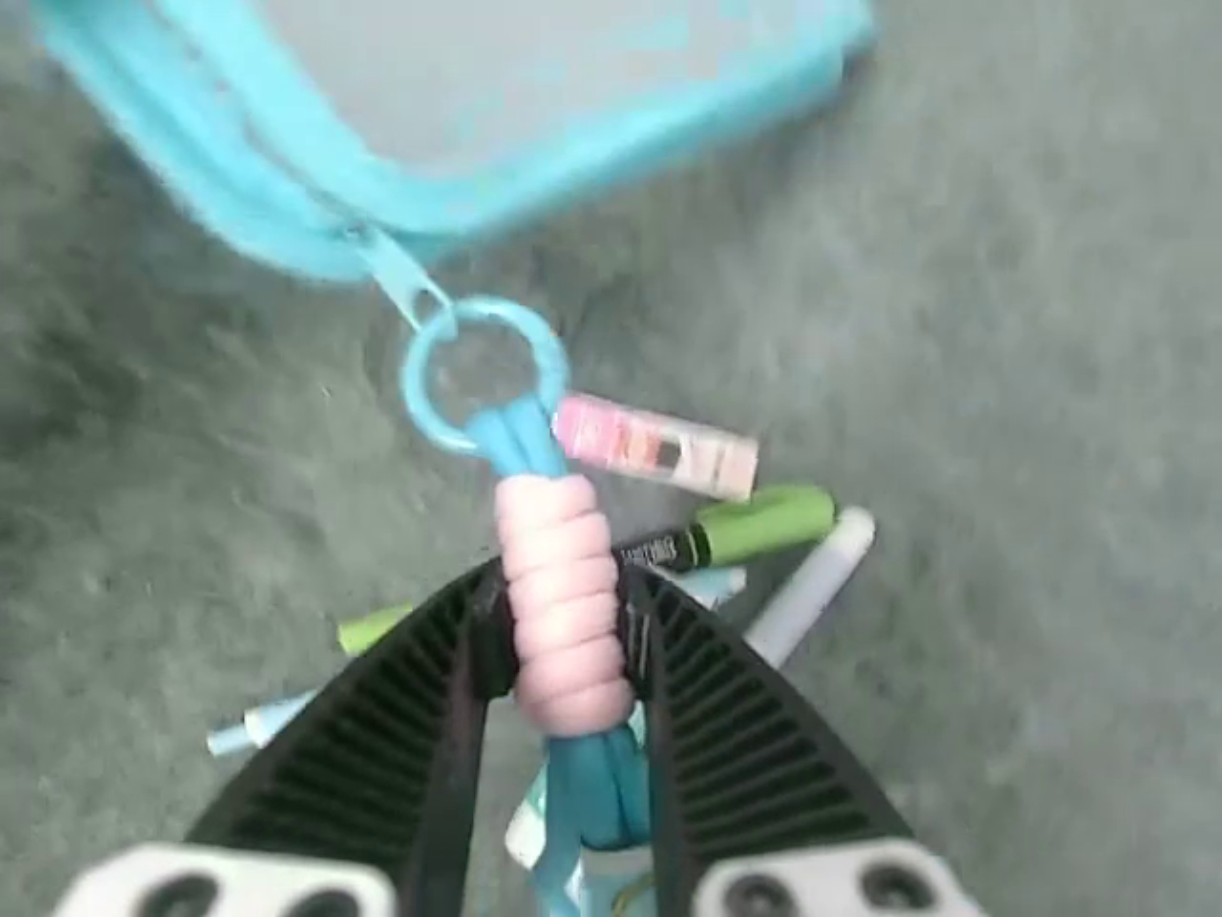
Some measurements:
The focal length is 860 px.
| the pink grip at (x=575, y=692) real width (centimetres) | 1.5 |
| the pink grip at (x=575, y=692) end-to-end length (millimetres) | 38 |
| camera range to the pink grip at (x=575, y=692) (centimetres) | 12.2 |
